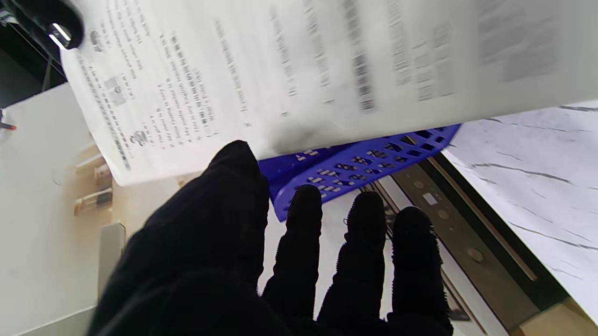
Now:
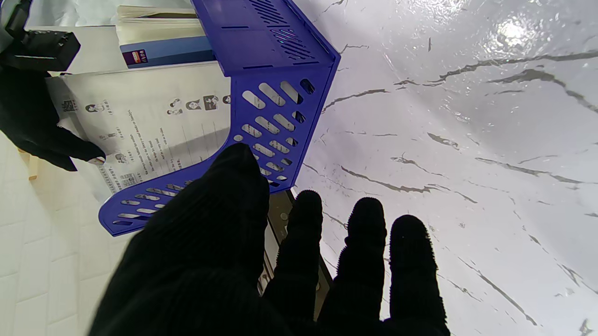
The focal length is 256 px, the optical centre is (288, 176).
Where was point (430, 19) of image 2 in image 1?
out of view
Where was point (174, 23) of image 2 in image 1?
out of view
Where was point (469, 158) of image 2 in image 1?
out of view
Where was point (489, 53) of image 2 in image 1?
out of view
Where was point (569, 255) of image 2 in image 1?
out of view
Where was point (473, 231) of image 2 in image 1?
out of view
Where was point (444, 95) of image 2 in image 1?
out of view
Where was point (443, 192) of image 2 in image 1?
out of view
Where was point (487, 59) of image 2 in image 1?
out of view
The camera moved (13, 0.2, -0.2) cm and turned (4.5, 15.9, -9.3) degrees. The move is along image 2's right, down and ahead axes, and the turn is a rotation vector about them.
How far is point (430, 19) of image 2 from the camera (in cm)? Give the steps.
Match in image 1: out of view, so can't triangulate
Depth by eye ≈ 17.8 cm
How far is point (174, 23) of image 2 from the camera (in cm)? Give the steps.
Match in image 1: out of view, so can't triangulate
Depth by eye ≈ 28.7 cm
